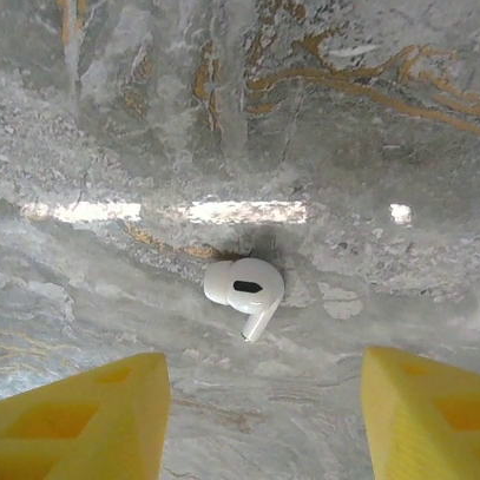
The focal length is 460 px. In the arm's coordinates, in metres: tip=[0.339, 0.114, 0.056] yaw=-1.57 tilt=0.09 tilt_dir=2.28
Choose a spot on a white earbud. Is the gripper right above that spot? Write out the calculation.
White earbud: at (249, 284)
Spot straight below the gripper: (273, 246)
Gap right in the image ≈ -0.006 m
Gap up in the image ≈ -0.006 m
Image right, in the arm's axes = (cos(yaw), sin(yaw)) = (cos(-1.57), sin(-1.57)) = (0.001, -1.000)
Image up, in the arm's axes = (-sin(yaw), cos(yaw)) = (1.000, 0.001)
Move = gap right × image right + gap up × image up = -0.006 × (0.001, -1.000) + (-0.006) × (1.000, 0.001) = (-0.006, 0.006) m
Goal = tip + move = (0.339, 0.114) + (-0.006, 0.006) = (0.333, 0.120) m
Length of the move = √((-0.006)² + 0.006²) = 0.008 m
Lined up (within 0.02 m)? 0.008 < 0.02, so yes
